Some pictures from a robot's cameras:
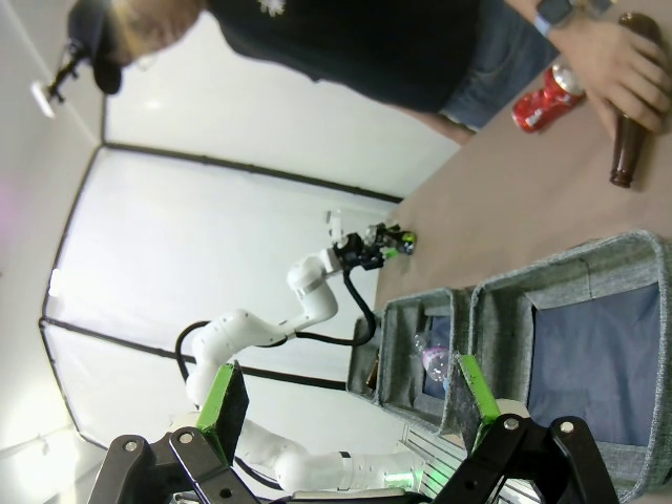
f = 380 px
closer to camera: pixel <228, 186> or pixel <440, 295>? Pixel <440, 295>
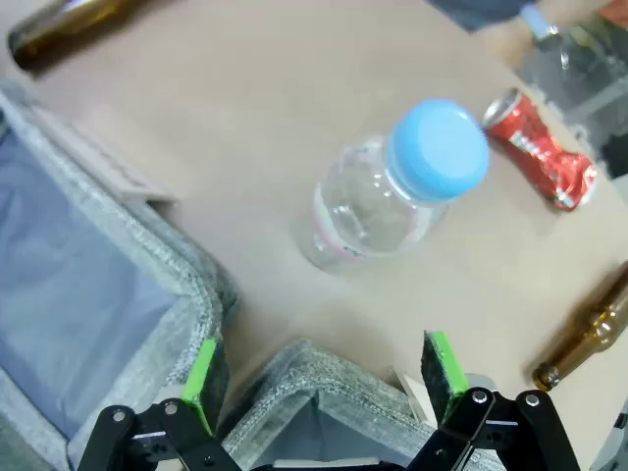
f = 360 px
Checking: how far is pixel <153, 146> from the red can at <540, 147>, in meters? Approximately 0.325 m
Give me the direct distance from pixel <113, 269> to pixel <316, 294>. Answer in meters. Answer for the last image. Approximately 0.149 m
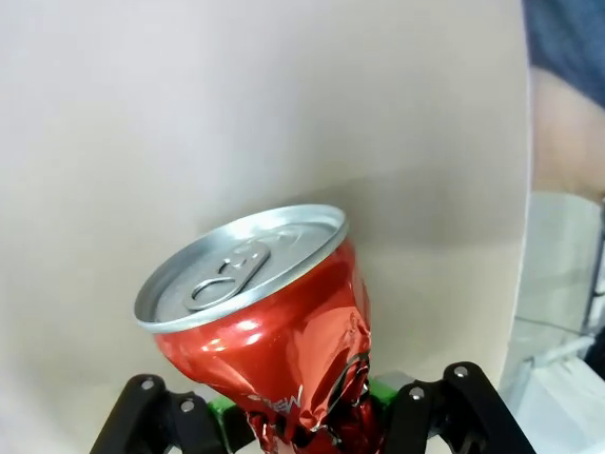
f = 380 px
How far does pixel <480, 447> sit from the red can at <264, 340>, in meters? Approximately 0.065 m
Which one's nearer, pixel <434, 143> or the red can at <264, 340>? The red can at <264, 340>
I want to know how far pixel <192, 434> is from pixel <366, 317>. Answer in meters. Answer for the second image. Approximately 0.190 m
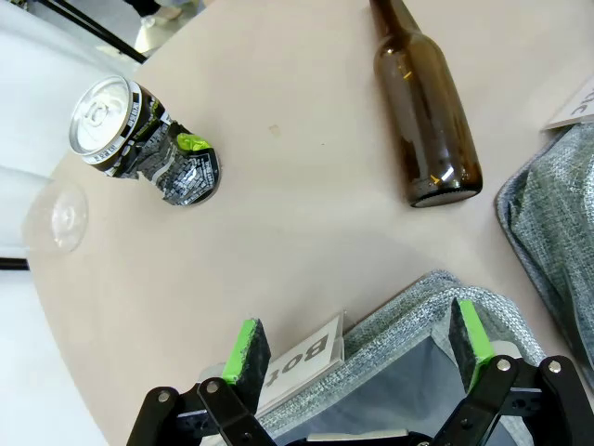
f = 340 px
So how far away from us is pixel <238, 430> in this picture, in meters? Approximately 0.075 m
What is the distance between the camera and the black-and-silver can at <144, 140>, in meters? Approximately 0.188 m
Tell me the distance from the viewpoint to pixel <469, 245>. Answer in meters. Approximately 0.223 m
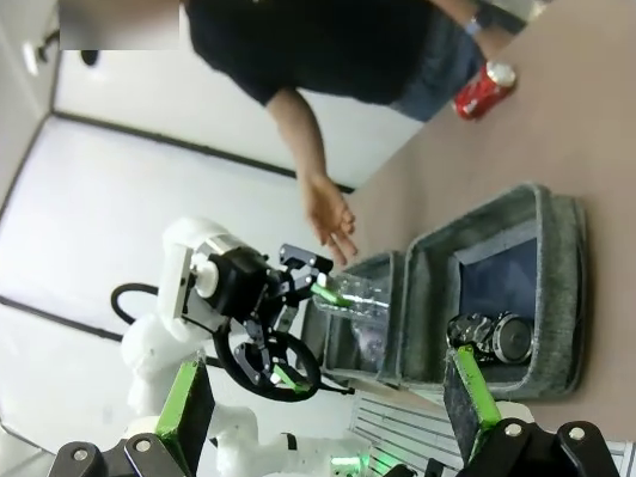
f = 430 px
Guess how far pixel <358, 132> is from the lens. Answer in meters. Approximately 1.759 m
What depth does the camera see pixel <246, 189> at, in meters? Approximately 1.852 m
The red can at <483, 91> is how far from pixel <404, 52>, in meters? Approximately 0.300 m
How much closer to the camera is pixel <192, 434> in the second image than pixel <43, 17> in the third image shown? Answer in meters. 0.020 m
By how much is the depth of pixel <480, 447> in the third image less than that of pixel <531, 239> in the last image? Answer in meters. 0.417 m
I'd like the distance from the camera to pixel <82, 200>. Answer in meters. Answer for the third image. Approximately 0.124 m
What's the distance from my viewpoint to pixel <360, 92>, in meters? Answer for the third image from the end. Approximately 0.124 m
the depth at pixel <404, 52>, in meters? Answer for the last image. Approximately 0.878 m
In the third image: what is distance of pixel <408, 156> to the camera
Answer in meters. Approximately 0.132 m
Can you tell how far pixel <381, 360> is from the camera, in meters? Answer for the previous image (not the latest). Approximately 0.164 m
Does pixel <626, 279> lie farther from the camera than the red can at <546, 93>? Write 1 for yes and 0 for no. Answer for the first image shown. 0
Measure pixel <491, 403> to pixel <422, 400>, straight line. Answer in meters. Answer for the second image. Approximately 0.155 m
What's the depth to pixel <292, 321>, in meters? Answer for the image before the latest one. Approximately 0.254 m
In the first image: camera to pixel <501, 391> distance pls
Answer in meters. Approximately 0.450 m
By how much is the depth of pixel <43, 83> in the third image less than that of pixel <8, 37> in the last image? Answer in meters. 1.511 m
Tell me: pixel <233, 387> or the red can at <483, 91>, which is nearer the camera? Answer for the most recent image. The red can at <483, 91>
